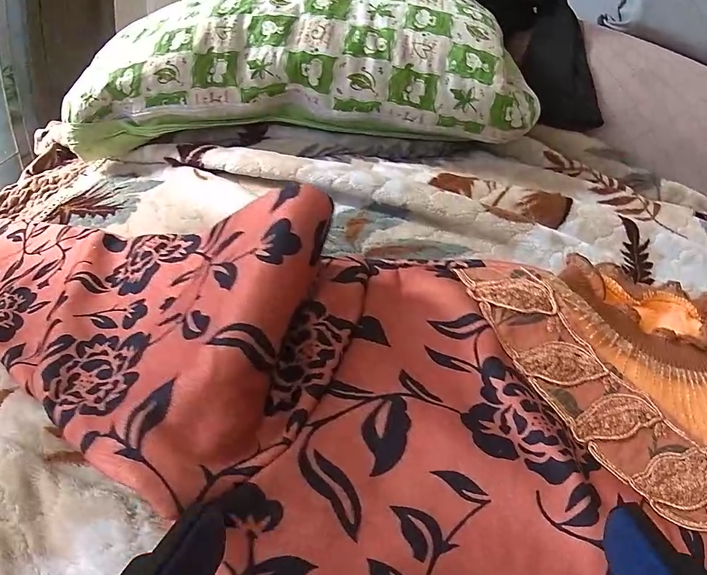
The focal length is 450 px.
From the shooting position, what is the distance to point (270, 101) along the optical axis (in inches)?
16.03

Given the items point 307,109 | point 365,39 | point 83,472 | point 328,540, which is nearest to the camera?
point 328,540

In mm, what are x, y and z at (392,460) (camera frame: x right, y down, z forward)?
(14, 66, 162)

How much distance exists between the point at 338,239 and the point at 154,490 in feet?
0.727

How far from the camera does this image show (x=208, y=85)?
386mm

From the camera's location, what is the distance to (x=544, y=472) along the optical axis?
15.5 centimetres

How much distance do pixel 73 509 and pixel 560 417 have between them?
227 millimetres

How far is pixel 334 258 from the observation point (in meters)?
0.271

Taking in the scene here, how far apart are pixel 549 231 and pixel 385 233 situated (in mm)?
124

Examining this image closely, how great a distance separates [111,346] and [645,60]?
64.0 centimetres

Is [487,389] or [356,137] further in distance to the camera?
[356,137]

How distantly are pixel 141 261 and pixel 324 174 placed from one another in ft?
0.513

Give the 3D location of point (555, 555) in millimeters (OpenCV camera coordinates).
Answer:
(74, 97, 131)

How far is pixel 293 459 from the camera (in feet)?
0.507

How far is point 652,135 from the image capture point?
43.7 cm

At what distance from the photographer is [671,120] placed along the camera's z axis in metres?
0.426

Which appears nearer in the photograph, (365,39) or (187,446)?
(187,446)

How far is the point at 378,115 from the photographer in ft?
1.333

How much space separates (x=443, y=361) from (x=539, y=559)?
10.6 cm

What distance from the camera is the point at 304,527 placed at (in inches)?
5.39

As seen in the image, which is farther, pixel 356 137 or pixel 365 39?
pixel 356 137

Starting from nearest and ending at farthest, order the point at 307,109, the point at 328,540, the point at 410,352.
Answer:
the point at 328,540 < the point at 410,352 < the point at 307,109

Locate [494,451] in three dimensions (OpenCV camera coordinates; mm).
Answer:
(57, 65, 166)
